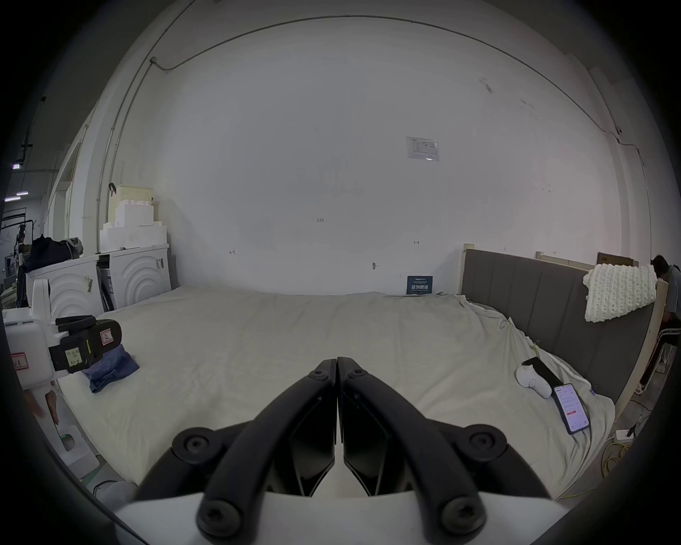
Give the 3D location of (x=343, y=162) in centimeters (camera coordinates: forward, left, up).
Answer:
(114.9, -1.7, 69.4)

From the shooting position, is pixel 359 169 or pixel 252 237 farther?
pixel 252 237

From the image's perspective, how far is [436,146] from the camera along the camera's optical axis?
3.551 ft

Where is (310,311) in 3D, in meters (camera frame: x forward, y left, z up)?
(0.931, 0.141, -0.180)

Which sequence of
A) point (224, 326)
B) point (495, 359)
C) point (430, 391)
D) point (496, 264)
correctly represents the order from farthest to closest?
point (496, 264)
point (224, 326)
point (495, 359)
point (430, 391)

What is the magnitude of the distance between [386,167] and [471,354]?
1120 mm

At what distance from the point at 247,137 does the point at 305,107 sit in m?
0.47

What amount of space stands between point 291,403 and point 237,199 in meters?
1.47

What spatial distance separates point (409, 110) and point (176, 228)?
2001 millimetres

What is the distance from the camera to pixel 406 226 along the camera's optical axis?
1.20m

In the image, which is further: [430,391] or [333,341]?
[333,341]

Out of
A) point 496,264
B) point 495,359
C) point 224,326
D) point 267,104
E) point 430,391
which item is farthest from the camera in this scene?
point 267,104

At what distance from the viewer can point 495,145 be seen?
1.01m

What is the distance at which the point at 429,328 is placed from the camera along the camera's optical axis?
0.72 metres

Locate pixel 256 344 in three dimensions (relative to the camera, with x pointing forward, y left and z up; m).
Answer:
(0.611, 0.282, -0.238)

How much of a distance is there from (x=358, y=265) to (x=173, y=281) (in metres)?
1.55

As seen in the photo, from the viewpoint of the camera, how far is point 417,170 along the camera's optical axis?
1128 mm

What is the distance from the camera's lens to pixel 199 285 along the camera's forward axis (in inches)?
53.24

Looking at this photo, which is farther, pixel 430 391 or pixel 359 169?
pixel 359 169

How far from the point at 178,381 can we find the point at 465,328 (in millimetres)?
974

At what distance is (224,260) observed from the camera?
4.273 feet

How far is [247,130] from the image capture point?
3.689 ft

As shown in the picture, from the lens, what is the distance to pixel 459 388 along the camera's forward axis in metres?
0.39
